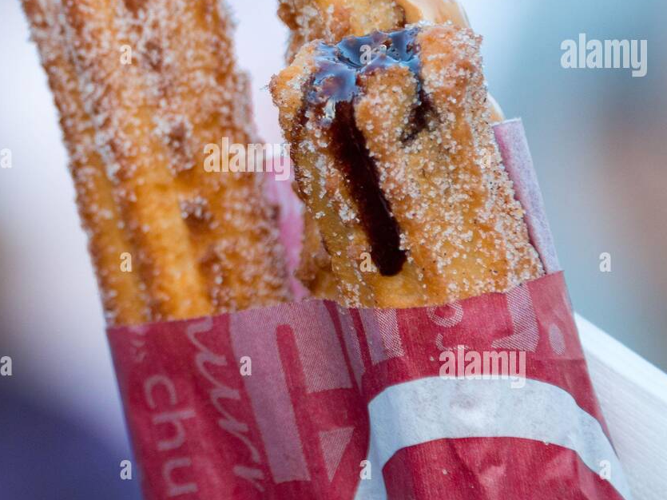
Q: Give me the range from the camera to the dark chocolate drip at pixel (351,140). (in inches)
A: 5.8 inches.
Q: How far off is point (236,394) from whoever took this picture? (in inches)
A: 6.9 inches.
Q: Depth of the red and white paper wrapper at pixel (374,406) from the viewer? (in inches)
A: 6.3 inches.
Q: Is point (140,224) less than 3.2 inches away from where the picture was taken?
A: Nope.
